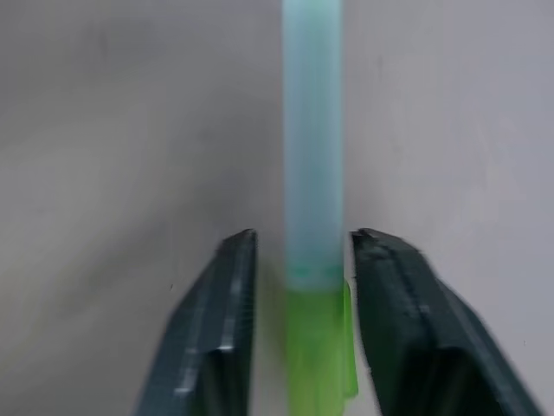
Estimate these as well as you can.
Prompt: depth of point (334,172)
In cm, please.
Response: Point (334,172) sits about 9.0 cm away.

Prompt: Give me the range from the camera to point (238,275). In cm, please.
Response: Roughly 7.3 cm from the viewpoint.

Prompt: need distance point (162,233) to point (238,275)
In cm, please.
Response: That's roughly 3.6 cm.

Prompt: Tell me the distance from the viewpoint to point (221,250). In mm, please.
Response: Maybe 80 mm.

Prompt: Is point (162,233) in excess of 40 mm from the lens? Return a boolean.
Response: true

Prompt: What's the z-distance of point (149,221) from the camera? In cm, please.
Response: Its depth is about 9.7 cm.

